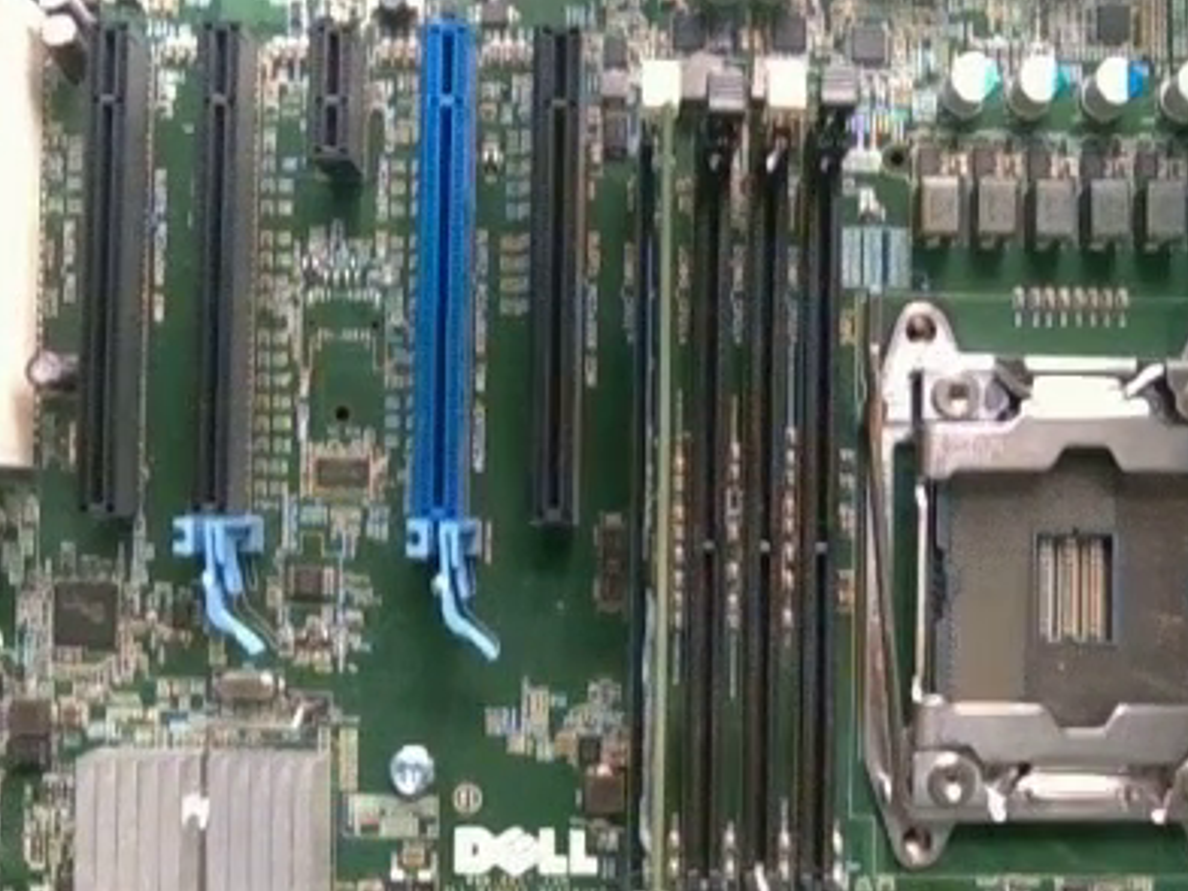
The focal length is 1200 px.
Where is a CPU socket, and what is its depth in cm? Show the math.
Location: (1062, 534)
Endpoints: (1072, 359), (1072, 822)
Size in the image = 822 - 359 = 463 px
True size: about 8.5 cm
Depth = focal length * true size / size in the image = 1200 * 8.5 / 463 = 22.0 cm
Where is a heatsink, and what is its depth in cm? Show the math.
Location: (201, 844)
Endpoints: (74, 869), (328, 869)
Size in the image = 328 - 74 = 254 px
True size: about 4.5 cm
Depth = focal length * true size / size in the image = 1200 * 4.5 / 254 = 21.3 cm
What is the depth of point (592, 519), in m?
0.22
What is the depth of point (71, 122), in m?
0.22
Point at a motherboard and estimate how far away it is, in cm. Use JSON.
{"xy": [725, 350], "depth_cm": 22.1}
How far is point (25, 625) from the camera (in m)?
0.22
